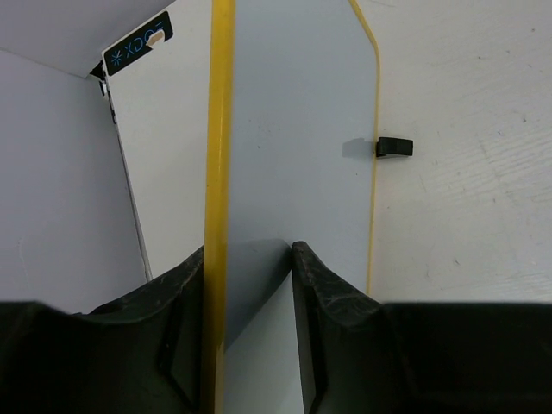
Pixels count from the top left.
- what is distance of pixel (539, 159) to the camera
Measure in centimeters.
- The camera is 25.0 centimeters from pixel (539, 159).
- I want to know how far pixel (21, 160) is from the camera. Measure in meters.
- That's 0.365 meters.
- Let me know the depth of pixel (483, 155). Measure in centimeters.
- Roughly 26.5 centimeters.
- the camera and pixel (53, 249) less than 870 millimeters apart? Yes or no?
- yes
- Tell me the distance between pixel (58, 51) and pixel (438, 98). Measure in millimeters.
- Best guess: 437 millimeters.
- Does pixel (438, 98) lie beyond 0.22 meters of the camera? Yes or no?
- yes
